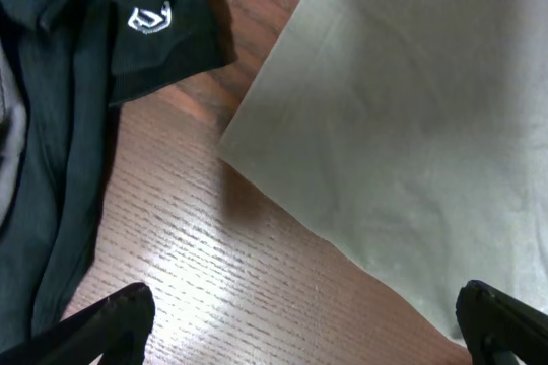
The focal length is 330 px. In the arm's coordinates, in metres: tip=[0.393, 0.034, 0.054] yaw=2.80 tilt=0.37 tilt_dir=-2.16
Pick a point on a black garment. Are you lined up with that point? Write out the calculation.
Black garment: at (64, 31)
Going straight down, the gripper lands at: (293, 239)
Error right in the picture ≈ -0.088 m
Error up in the picture ≈ 0.087 m
Picture right, in the arm's axes = (cos(yaw), sin(yaw)) = (cos(2.80), sin(2.80)) = (-0.942, 0.335)
Picture up, in the arm's axes = (-sin(yaw), cos(yaw)) = (-0.335, -0.942)
Move = error right · picture right + error up · picture up = -0.088 · (-0.942, 0.335) + 0.087 · (-0.335, -0.942) = (0.054, -0.111) m
Goal = tip + move = (0.393, 0.034) + (0.054, -0.111) = (0.447, -0.077) m
Distance to move = √(0.054² + (-0.111)²) = 0.123 m
Lined up (within 0.02 m)? 0.123 ≥ 0.02, so no
